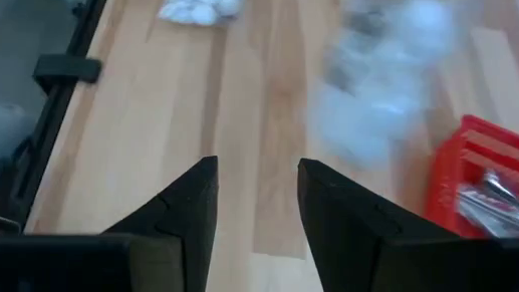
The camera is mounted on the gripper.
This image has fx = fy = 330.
The approach depth from the fingertips to the red basket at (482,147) is about 173 millimetres.
For alignment with the red basket, the direction of travel is right.
